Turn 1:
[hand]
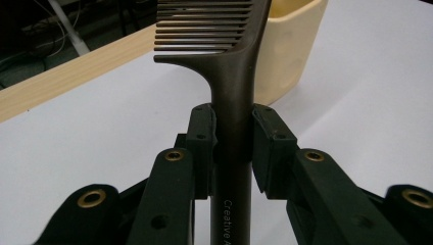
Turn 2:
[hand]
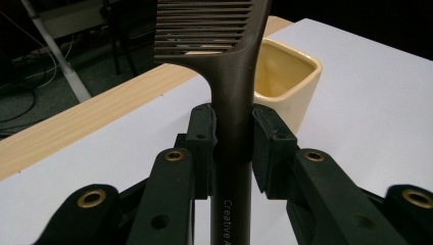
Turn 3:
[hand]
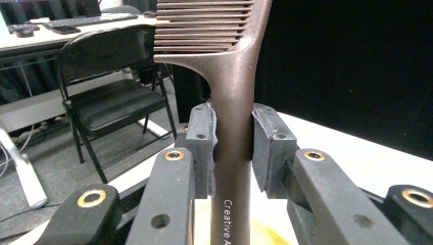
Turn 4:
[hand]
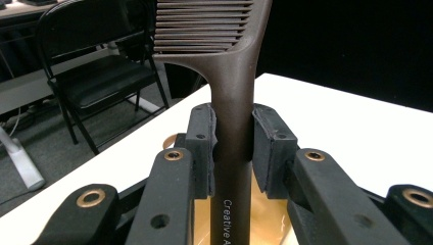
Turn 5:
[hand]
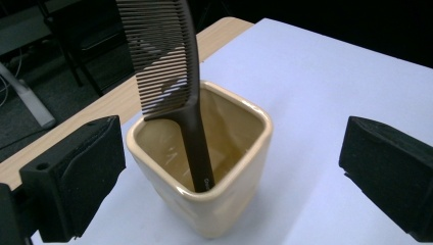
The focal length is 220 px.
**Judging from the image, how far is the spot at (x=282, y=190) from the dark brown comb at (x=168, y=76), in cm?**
~17.0 cm.

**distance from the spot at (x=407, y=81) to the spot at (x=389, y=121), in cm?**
~9.7 cm.

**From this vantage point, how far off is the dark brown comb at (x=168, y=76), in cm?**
~14.3 cm.

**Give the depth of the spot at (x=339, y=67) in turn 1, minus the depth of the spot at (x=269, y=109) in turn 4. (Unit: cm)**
19.2 cm.

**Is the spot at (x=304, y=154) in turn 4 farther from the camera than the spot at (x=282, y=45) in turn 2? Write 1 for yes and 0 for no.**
0

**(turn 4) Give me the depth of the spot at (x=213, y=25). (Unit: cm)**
~9.5 cm.

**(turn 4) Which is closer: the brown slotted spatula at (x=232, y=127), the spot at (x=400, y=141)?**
The brown slotted spatula at (x=232, y=127).

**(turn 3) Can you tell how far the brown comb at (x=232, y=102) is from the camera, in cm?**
~9.7 cm.

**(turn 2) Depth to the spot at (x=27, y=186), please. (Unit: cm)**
~24.8 cm.

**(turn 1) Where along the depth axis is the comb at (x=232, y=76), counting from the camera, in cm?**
~9.4 cm.

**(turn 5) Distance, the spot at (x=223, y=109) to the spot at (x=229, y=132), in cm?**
~2.7 cm.

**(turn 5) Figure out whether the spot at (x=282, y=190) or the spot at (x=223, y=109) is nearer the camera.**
The spot at (x=223, y=109).

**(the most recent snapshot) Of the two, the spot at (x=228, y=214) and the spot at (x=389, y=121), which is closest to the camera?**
The spot at (x=228, y=214).

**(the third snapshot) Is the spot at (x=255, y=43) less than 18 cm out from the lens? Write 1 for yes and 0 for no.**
1

